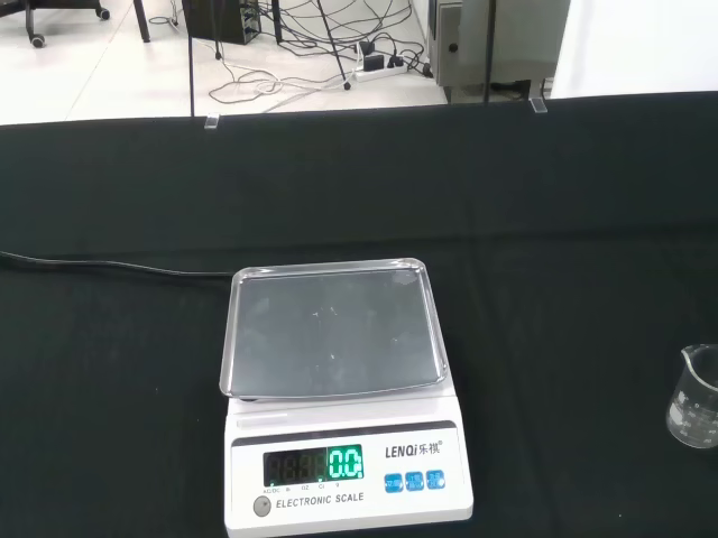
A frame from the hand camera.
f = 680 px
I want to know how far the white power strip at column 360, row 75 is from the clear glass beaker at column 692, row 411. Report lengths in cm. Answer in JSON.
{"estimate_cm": 228.1}
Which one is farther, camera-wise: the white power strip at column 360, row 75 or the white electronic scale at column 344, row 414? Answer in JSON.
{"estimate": "white power strip"}
